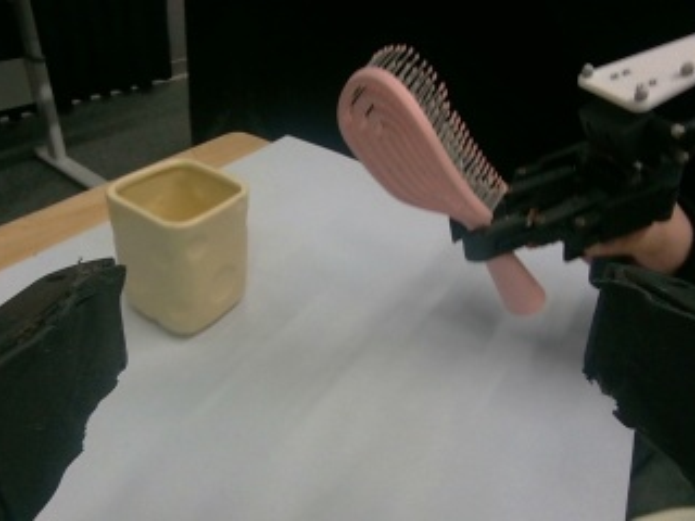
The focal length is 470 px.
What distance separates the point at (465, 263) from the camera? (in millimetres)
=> 508 mm
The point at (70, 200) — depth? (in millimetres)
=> 527 mm
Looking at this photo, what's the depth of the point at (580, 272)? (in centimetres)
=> 52.8 cm
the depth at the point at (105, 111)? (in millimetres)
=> 2153 mm
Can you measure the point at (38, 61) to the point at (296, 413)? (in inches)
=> 67.0 in
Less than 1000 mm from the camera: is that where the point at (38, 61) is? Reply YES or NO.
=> NO
